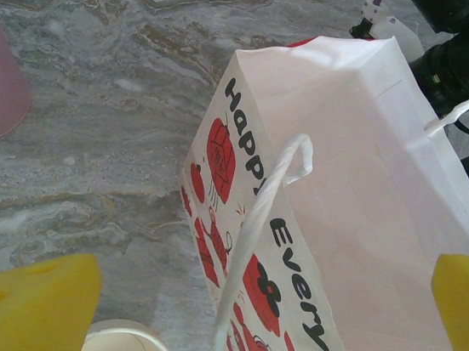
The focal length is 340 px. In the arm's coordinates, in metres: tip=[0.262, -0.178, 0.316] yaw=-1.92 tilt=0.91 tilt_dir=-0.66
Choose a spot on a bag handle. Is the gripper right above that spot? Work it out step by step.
Bag handle: pixel (437, 125)
Going straight down, the gripper lands at: (161, 285)
Offset right in the image ~ 0.126 m
Offset up in the image ~ 0.087 m
Image right, in the arm's axes = (cos(yaw), sin(yaw)) = (cos(-1.92), sin(-1.92)) = (-0.342, -0.940)
Image up, in the arm's axes = (-sin(yaw), cos(yaw)) = (0.940, -0.342)
Move = offset right * image right + offset up * image up = 0.126 * (-0.342, -0.940) + 0.087 * (0.940, -0.342) = (0.039, -0.148) m
Target = tip + move = (0.262, -0.178) + (0.039, -0.148) = (0.301, -0.326) m
Length of the move = sqrt(0.039**2 + (-0.148)**2) = 0.153 m
Lined up (within 0.02 m)? 0.153 >= 0.02, so no
